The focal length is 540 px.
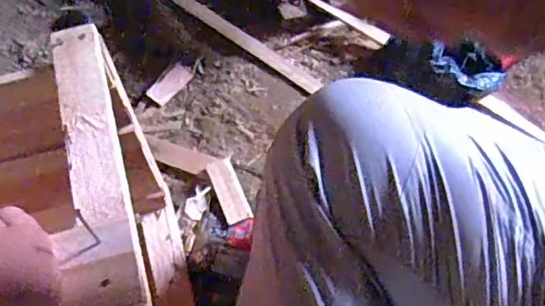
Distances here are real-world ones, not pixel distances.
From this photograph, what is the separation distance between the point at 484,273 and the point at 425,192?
0.084 meters

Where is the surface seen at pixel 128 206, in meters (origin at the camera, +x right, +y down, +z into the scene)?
(-0.095, 0.035, 0.356)

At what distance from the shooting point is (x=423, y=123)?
498 mm

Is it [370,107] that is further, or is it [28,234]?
[370,107]

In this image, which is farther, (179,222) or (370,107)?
(179,222)

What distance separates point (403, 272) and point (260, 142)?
378 millimetres

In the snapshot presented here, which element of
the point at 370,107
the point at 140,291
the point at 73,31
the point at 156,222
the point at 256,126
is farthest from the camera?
the point at 256,126

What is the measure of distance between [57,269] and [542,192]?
41.6 centimetres

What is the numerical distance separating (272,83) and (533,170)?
1.455ft

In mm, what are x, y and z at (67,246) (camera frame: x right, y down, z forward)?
(-129, 59, 338)

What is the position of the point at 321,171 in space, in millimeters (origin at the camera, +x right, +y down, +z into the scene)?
(43, 17, 474)

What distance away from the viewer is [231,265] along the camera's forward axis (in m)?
0.694

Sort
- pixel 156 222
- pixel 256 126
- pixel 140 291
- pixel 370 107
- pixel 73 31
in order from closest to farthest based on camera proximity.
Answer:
pixel 140 291 < pixel 73 31 < pixel 370 107 < pixel 156 222 < pixel 256 126

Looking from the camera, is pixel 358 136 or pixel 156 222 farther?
pixel 156 222

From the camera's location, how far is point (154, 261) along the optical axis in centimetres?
65.9

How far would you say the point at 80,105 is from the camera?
16.08 inches

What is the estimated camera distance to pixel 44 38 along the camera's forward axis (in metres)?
0.899

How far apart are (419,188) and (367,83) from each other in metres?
0.116

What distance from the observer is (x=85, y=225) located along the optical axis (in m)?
0.352

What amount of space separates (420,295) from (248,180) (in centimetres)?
35.4

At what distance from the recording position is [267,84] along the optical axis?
0.860 meters

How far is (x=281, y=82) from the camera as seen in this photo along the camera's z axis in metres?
0.863

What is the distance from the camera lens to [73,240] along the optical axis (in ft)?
1.122
